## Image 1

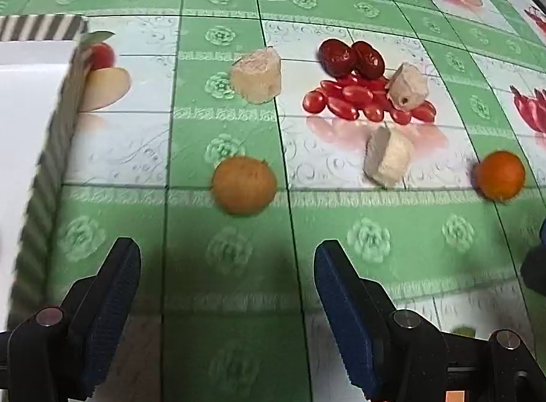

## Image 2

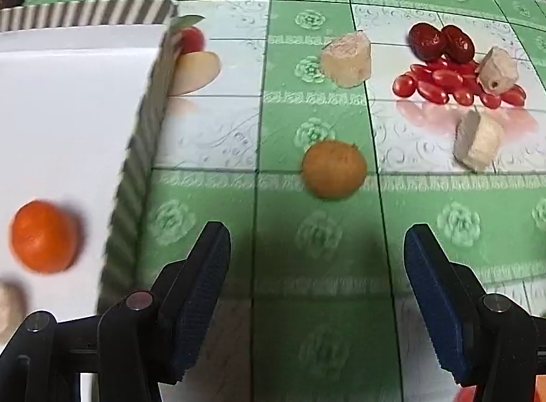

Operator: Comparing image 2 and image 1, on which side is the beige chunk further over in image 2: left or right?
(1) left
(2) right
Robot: (2)
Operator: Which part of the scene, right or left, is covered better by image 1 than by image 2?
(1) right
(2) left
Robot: (1)
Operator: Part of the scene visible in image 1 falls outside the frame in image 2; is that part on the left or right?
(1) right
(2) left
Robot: (1)
